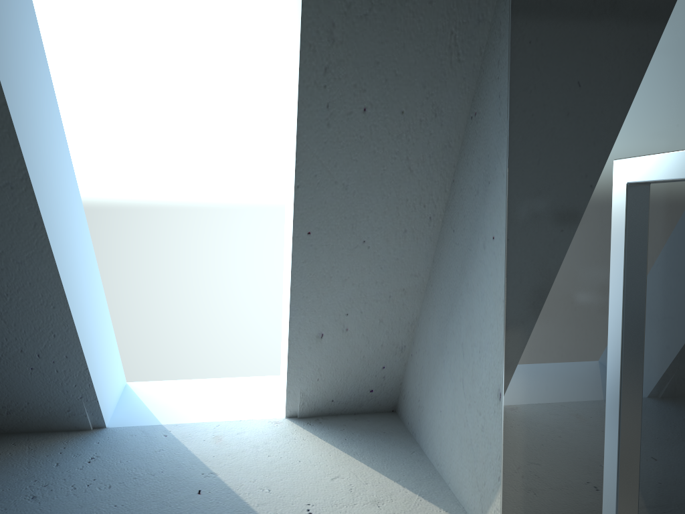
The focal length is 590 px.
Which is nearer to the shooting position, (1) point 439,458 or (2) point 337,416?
(1) point 439,458

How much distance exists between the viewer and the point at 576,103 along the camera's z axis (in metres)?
1.02

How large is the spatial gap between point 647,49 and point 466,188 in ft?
2.39

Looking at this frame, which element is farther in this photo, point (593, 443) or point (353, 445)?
point (353, 445)

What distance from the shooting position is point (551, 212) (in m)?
1.11

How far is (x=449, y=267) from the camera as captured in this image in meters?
1.69

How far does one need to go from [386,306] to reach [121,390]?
4.07 ft

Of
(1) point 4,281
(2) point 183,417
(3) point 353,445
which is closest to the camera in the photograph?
(1) point 4,281

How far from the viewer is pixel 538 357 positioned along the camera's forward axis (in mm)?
1169

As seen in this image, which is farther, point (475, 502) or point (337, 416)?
point (337, 416)

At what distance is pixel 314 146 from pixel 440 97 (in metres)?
0.34

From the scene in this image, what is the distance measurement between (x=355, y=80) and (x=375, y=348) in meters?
1.01

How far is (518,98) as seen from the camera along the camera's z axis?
124cm

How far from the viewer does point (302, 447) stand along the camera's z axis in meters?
2.02

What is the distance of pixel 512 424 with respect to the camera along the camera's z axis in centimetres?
129

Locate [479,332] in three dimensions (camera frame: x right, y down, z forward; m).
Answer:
(0.34, 0.19, 1.47)

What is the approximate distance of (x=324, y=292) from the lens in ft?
6.18

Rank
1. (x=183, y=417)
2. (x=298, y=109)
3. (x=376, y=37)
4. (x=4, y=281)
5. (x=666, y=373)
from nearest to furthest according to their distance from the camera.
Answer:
(x=666, y=373) → (x=376, y=37) → (x=298, y=109) → (x=4, y=281) → (x=183, y=417)

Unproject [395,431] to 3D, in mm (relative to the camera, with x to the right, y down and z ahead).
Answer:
(194, 635, 2160)

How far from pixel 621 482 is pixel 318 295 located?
126 centimetres

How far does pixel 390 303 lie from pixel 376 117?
2.25 feet

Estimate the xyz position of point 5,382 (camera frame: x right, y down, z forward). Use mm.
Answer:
(-1124, 418, 1976)

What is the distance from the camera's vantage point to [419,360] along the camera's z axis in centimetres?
202
